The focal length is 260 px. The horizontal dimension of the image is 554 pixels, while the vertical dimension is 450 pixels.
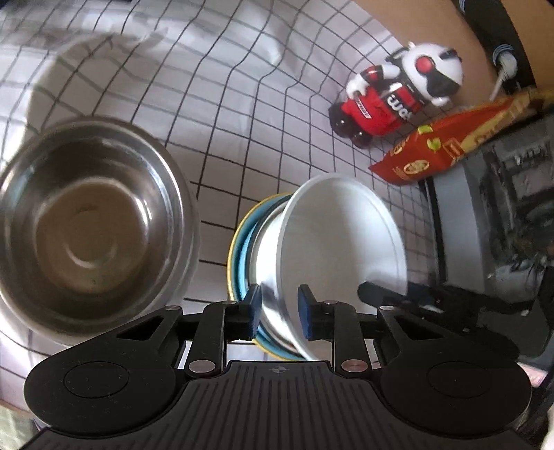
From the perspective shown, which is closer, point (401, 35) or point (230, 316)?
point (230, 316)

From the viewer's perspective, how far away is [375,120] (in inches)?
13.82

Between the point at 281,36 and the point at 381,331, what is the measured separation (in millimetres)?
385

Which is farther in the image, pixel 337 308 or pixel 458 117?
pixel 458 117

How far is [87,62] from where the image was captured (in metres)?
0.178

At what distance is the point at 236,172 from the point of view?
28.9cm

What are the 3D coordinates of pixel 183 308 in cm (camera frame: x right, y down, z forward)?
(-9.0, 7.5, 22.2)

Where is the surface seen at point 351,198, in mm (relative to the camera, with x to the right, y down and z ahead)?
(56, -23, 194)

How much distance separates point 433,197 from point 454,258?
15.0cm

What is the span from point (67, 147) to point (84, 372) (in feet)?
0.633

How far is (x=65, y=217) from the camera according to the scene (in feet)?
0.555

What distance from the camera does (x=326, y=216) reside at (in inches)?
7.74

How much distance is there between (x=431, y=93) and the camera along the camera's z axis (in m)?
0.279

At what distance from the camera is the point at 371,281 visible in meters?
0.205

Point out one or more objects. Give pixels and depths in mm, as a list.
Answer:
- red pouch [443,148]: 334 mm
- checked cloth [225,86]: 310 mm
- white bowl [339,242]: 206 mm

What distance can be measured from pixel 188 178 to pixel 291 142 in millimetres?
160

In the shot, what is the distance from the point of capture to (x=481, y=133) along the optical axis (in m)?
0.271

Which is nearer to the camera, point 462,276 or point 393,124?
point 393,124
